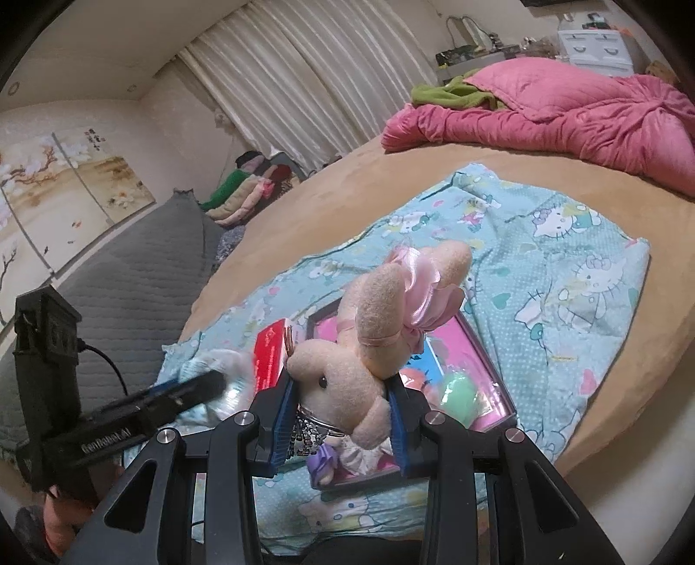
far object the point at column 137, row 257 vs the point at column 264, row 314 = The point at column 137, row 257
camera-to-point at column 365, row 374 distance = 9.5 cm
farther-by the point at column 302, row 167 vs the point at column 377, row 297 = 257.2 cm
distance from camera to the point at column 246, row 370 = 17.0 cm
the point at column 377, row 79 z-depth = 217.8 cm
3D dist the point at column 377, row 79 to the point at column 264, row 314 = 288.6 cm
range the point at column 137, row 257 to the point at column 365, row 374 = 144.3 cm
